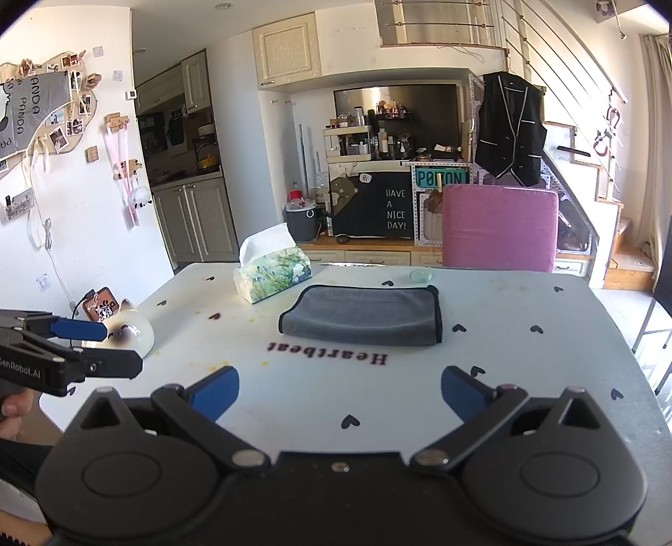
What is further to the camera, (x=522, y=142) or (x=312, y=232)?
(x=312, y=232)

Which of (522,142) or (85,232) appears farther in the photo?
(522,142)

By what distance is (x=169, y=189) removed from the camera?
8.050ft

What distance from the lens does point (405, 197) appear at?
6.756ft

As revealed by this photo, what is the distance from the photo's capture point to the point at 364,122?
6.386 ft

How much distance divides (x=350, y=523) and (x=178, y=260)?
3.307 meters

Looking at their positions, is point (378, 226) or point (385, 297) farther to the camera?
point (378, 226)

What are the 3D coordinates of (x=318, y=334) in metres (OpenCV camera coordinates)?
(-0.044, 0.080, 0.567)

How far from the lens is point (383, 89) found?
2.045 meters

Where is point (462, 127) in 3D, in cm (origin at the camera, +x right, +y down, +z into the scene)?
(90.4, -123.0, 199.5)

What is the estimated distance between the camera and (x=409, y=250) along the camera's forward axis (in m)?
2.178

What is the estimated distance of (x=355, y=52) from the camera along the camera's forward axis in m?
1.546

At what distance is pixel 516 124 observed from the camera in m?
1.482

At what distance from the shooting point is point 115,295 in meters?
1.070

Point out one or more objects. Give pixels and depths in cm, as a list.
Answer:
- folded gray towel (363, 316): 61.1 cm

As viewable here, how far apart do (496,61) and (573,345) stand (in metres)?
1.806

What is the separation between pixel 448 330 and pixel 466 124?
1.906 m

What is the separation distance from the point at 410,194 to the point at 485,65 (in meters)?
1.042
